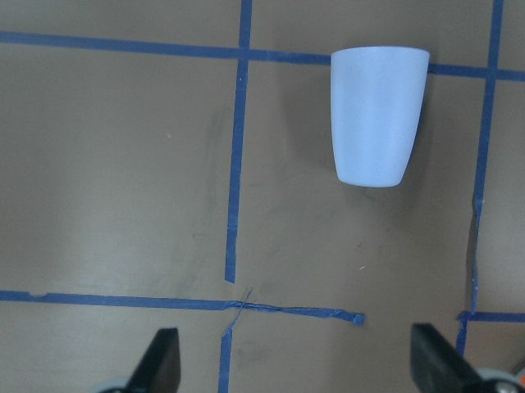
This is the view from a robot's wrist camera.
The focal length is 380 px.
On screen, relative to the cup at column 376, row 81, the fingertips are lower.
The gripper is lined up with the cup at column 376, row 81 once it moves 7 centimeters to the right and 13 centimeters up.
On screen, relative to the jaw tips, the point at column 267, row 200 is higher.
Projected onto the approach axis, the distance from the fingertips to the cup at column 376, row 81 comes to 15 centimeters.
